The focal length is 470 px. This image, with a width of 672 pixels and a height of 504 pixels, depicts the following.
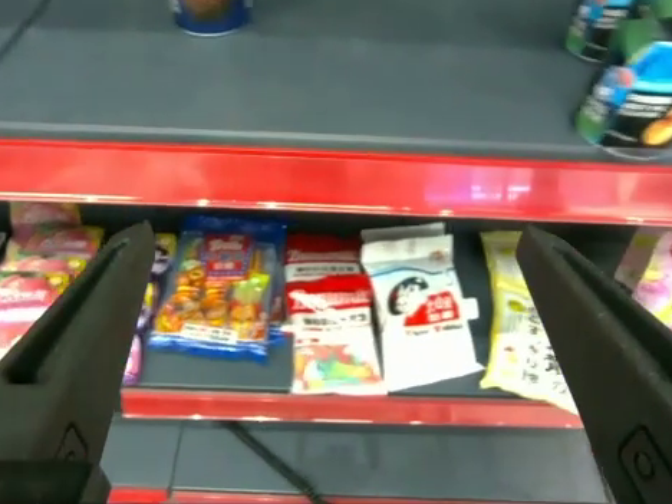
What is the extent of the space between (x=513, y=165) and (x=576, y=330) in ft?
0.732

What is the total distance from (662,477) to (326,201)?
249 millimetres

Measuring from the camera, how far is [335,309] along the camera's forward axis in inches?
25.48

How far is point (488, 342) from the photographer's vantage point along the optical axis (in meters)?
0.681

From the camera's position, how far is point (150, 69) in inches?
13.48

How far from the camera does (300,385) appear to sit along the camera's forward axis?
0.613 m

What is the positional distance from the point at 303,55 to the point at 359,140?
0.114 metres

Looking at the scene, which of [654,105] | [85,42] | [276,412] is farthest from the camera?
[276,412]

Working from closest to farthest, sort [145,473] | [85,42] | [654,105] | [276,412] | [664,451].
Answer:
[664,451] → [654,105] → [85,42] → [276,412] → [145,473]

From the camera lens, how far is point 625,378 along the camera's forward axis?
0.292ft

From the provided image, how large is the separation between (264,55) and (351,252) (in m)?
0.413

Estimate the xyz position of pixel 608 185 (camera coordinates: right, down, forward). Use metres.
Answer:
(0.176, -0.042, 0.316)

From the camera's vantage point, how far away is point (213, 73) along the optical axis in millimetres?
343

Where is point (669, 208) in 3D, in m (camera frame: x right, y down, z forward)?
(0.221, -0.028, 0.325)

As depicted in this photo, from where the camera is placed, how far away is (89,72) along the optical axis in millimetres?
336

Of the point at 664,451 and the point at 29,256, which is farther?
the point at 29,256

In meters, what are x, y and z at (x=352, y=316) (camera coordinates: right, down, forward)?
(0.022, 0.090, 0.644)

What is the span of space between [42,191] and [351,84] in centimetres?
22.7

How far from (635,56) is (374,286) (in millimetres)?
439

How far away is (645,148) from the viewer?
31.2 cm

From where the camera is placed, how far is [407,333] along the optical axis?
2.125 ft

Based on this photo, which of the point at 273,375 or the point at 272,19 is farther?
the point at 273,375

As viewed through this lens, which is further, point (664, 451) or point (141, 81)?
point (141, 81)
